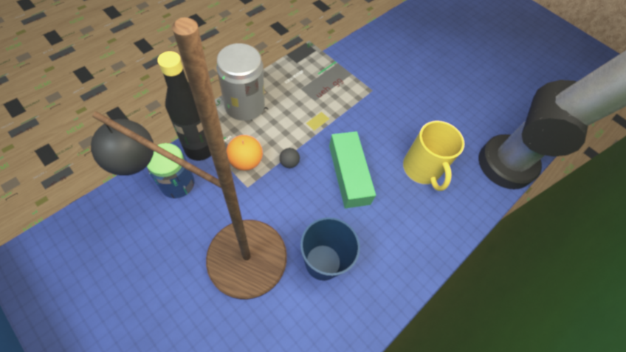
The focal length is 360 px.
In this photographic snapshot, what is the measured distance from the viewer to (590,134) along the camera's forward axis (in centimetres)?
202.4

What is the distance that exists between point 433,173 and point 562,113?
0.22 meters

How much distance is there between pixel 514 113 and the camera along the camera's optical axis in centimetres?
82.5

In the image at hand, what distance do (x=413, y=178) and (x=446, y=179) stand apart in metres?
0.08

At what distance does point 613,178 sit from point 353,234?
27.61 inches

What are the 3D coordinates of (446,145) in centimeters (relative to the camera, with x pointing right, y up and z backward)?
(25.8, 5.8, -70.0)

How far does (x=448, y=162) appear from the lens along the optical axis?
0.65m

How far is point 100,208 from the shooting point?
63.5cm

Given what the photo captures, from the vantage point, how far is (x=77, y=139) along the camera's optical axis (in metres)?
1.73

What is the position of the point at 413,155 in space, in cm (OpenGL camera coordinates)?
(18.7, 3.9, -68.0)

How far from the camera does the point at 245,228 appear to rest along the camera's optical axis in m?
0.63

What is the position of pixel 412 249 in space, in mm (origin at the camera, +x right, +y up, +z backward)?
(178, -132, -650)

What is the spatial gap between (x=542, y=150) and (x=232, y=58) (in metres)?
0.56

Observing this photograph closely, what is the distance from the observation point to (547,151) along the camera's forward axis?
0.62 metres

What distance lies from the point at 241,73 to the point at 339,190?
0.28 m

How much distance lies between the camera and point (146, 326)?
55.3 centimetres

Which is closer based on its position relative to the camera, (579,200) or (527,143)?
(527,143)

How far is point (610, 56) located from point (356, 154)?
78.5 cm

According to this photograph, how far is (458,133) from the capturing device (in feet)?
2.17

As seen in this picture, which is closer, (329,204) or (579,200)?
(329,204)
